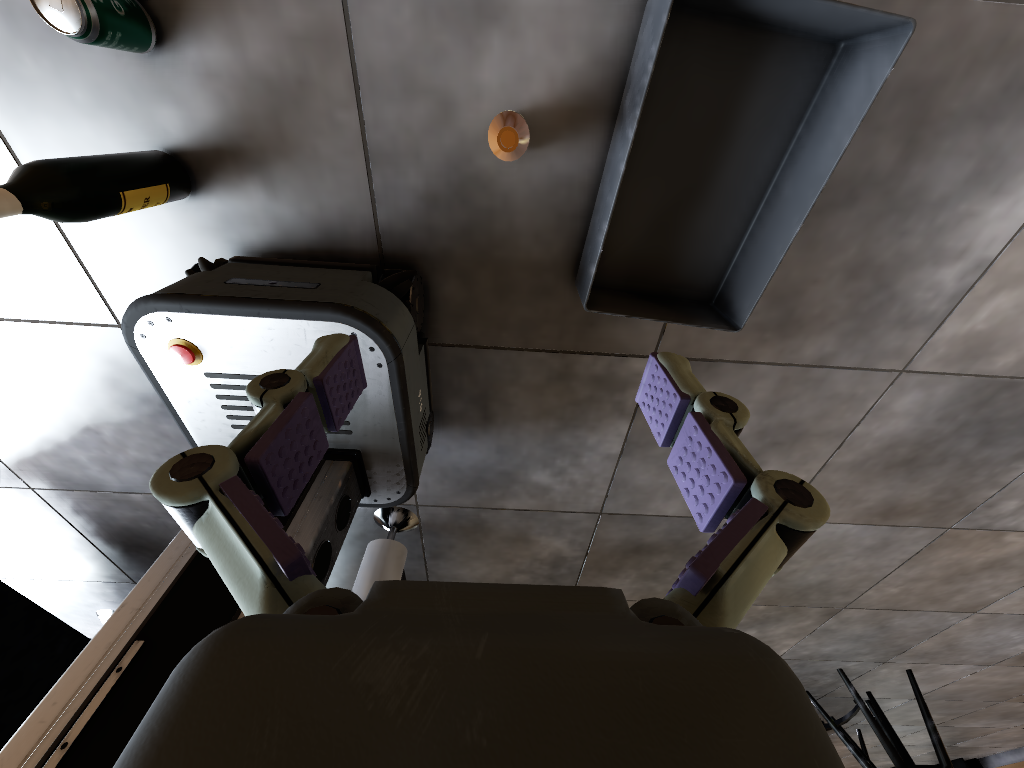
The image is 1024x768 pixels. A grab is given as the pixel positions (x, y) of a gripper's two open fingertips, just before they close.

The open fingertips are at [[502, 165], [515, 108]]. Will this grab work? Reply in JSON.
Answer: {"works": true}

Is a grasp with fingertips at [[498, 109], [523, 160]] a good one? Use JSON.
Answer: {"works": true}

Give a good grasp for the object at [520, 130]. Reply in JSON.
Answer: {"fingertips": [[485, 125], [531, 150]]}

